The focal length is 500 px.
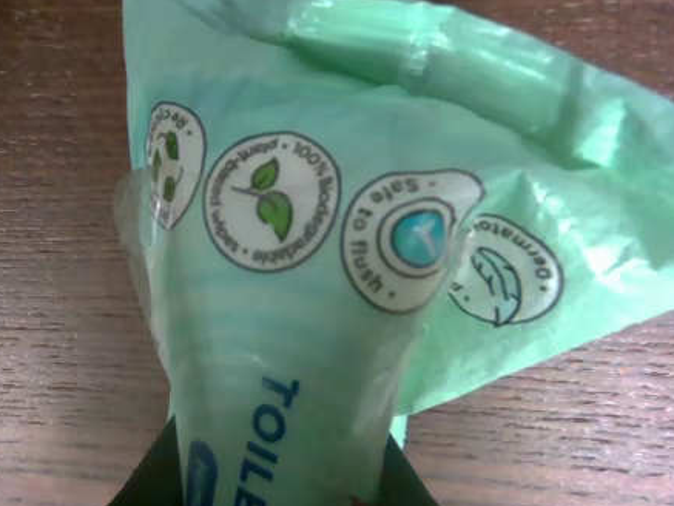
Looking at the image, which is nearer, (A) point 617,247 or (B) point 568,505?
(A) point 617,247

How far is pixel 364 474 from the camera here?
0.07 m

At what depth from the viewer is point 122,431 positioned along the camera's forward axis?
108 millimetres

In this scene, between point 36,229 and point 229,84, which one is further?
point 36,229

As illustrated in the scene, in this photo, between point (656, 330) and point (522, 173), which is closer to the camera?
point (522, 173)

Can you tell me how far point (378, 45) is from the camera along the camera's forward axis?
7.7 cm

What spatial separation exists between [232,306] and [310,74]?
0.117ft

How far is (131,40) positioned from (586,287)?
8.2cm

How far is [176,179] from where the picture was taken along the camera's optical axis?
6.6 centimetres

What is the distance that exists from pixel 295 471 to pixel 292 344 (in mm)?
17

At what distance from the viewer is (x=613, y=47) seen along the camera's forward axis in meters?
0.09

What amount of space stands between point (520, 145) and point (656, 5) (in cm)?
3.2

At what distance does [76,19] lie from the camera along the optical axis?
0.08 metres

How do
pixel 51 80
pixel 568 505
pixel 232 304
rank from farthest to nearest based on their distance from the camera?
1. pixel 568 505
2. pixel 51 80
3. pixel 232 304

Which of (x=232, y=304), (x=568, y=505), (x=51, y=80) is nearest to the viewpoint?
(x=232, y=304)

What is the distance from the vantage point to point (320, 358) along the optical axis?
0.06 m

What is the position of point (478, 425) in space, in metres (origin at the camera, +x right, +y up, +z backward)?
(0.029, -0.035, -0.107)

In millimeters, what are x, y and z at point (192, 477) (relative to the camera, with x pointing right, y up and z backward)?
(-20, -30, -66)

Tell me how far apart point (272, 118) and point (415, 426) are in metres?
0.07

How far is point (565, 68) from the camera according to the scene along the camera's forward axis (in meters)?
0.08

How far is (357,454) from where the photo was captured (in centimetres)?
6.6

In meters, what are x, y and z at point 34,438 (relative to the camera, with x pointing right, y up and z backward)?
(-0.071, -0.044, -0.108)

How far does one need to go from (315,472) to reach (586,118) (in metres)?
0.07
